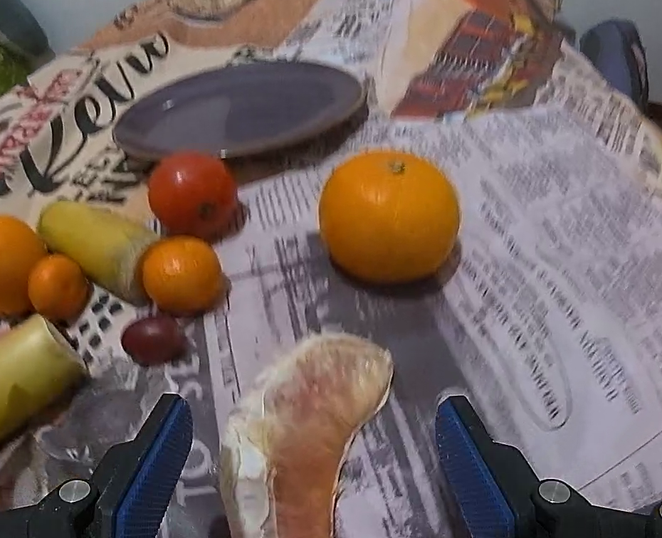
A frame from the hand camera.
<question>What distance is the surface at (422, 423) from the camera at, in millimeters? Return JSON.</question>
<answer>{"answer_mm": 158}</answer>
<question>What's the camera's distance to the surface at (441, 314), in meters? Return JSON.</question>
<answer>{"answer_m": 0.191}</answer>
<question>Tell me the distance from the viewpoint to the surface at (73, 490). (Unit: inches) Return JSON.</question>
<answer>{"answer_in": 2.5}</answer>
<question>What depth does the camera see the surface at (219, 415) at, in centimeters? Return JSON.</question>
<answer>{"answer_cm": 16.3}</answer>
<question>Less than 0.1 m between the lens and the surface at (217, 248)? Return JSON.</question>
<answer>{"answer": false}</answer>
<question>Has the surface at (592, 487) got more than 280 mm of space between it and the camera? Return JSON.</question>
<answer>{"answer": false}</answer>
